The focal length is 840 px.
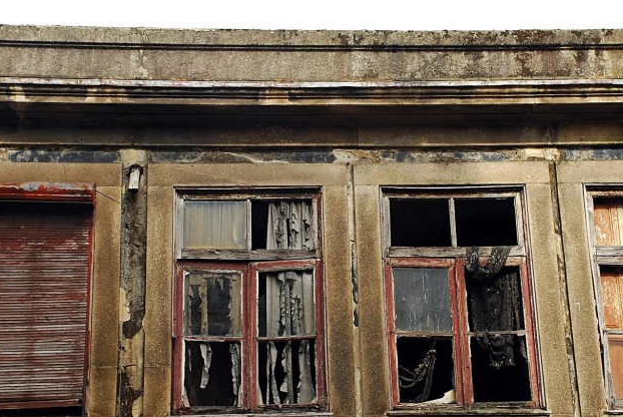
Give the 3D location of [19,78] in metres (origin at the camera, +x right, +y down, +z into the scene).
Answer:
(-2.11, -0.94, 6.14)

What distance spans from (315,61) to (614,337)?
310 cm

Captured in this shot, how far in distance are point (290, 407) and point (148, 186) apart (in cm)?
195

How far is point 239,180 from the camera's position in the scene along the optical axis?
6376mm

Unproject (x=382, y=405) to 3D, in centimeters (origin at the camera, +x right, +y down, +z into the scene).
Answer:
(50, 139, 589)

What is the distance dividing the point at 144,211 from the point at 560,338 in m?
3.20

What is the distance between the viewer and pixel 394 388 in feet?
19.6

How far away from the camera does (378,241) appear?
20.5 feet

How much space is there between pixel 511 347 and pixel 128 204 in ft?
9.95

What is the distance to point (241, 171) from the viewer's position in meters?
6.40

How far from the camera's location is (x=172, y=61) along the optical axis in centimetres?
660

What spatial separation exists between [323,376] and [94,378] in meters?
1.61

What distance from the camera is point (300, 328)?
6.17 metres

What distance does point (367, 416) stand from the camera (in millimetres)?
5862

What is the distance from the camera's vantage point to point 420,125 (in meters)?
6.54

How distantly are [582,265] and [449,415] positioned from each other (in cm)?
152

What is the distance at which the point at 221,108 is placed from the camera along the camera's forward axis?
6.33 meters

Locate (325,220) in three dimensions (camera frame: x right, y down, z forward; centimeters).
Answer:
(10, 9, 630)
